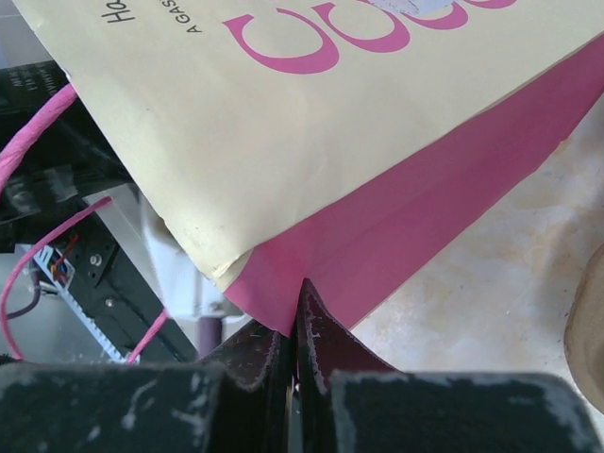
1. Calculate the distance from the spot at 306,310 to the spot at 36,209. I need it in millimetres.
124 millimetres
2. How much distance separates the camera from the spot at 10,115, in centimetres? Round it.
15 centimetres
